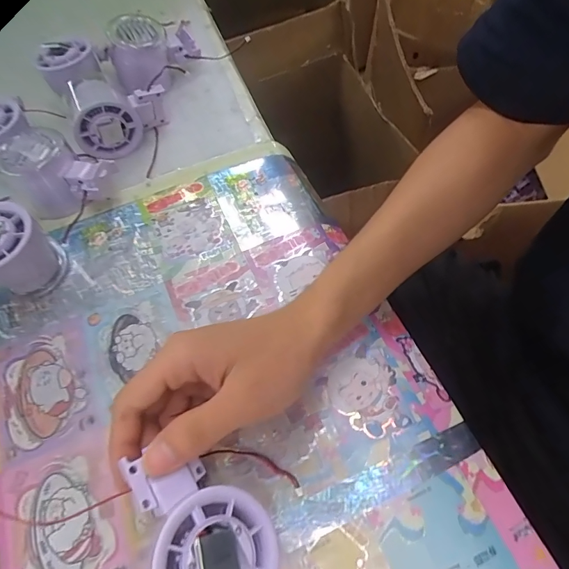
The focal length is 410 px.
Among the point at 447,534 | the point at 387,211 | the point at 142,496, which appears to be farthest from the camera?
the point at 387,211

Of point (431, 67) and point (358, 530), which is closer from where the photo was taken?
point (358, 530)

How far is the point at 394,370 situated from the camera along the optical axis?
0.281 metres

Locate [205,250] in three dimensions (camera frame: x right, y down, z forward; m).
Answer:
(-0.066, -0.029, 0.337)

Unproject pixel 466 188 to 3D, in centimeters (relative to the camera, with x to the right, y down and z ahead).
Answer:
(12.9, -6.9, 28.9)

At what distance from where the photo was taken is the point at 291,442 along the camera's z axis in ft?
0.851

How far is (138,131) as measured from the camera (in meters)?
0.388

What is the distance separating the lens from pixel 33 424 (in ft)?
0.899

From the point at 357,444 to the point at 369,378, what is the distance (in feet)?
0.143

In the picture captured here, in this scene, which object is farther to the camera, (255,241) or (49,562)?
(255,241)

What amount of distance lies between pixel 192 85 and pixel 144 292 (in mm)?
243

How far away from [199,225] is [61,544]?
238 millimetres

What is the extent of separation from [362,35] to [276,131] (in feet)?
1.739

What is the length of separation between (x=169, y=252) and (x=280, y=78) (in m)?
0.548

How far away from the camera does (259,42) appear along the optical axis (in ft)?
2.387

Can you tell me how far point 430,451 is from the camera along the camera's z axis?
25.4cm

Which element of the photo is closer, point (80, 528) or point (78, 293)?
point (80, 528)

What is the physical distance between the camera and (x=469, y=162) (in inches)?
11.30

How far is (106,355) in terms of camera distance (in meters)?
0.296

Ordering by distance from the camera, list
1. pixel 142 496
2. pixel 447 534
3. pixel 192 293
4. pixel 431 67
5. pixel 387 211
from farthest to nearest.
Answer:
1. pixel 431 67
2. pixel 192 293
3. pixel 387 211
4. pixel 447 534
5. pixel 142 496

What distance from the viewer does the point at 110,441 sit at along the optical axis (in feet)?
0.698

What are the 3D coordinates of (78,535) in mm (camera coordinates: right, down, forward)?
(-122, 149, 241)

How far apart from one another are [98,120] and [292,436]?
1.027 ft
